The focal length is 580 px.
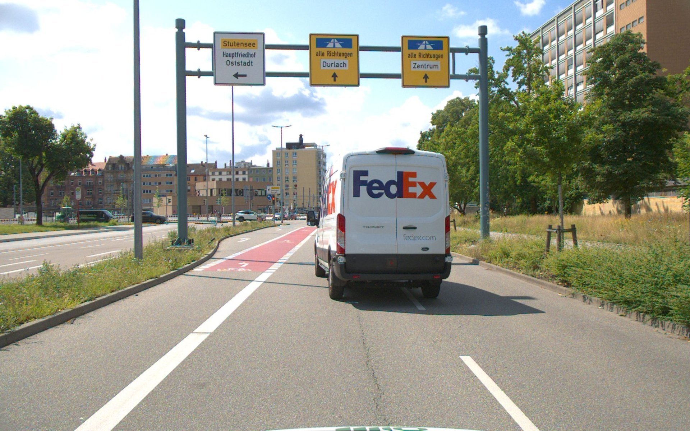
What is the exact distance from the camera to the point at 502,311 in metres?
9.17

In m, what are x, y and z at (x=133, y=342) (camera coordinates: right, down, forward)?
(-2.53, 1.45, 6.75)

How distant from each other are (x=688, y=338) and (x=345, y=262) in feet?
15.7

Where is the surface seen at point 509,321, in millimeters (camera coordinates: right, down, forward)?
(2261, 1496, 8269)

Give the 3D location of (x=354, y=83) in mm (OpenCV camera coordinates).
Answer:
(134, -4280, 20321)

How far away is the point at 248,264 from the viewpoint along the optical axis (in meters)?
17.3

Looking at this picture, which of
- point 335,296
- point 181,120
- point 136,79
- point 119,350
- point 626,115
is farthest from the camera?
point 626,115

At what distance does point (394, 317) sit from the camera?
8773 mm

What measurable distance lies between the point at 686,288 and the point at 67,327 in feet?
26.1

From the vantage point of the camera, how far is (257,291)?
11197mm

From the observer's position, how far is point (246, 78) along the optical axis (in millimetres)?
19947

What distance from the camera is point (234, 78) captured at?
19.9 m

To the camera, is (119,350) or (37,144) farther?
(37,144)

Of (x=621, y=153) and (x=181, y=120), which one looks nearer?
(x=181, y=120)

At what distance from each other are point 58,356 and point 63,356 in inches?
2.0

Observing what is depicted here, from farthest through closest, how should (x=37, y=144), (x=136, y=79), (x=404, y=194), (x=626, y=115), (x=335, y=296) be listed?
(x=37, y=144), (x=626, y=115), (x=136, y=79), (x=335, y=296), (x=404, y=194)

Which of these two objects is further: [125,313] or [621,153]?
[621,153]

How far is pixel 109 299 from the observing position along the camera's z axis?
31.0 ft

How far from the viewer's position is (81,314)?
8.23 m

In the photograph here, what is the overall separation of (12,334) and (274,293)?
16.6ft

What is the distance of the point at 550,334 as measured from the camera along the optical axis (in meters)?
7.46

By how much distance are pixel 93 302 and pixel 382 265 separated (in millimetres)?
4477

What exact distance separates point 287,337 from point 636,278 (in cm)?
548
